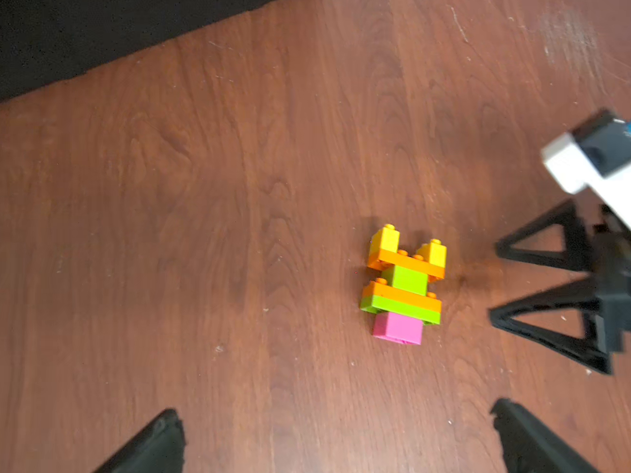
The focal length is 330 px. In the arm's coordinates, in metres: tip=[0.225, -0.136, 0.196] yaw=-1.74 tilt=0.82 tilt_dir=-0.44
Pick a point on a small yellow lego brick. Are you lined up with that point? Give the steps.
Small yellow lego brick: at (433, 250)
Spot straight below the gripper: (281, 369)
Error right in the picture ~ 0.129 m
Error up in the picture ~ 0.094 m
Picture right, in the arm's axes = (cos(yaw), sin(yaw)) = (cos(-1.74), sin(-1.74)) = (-0.168, -0.986)
Picture up, in the arm's axes = (-sin(yaw), cos(yaw)) = (0.986, -0.168)
Move = error right * picture right + error up * picture up = 0.129 * (-0.168, -0.986) + 0.094 * (0.986, -0.168) = (0.071, -0.143) m
Goal = tip + move = (0.225, -0.136) + (0.071, -0.143) = (0.296, -0.279) m
Distance to move = sqrt(0.071**2 + (-0.143)**2) = 0.160 m
Lined up (within 0.02 m)? 0.160 >= 0.02, so no
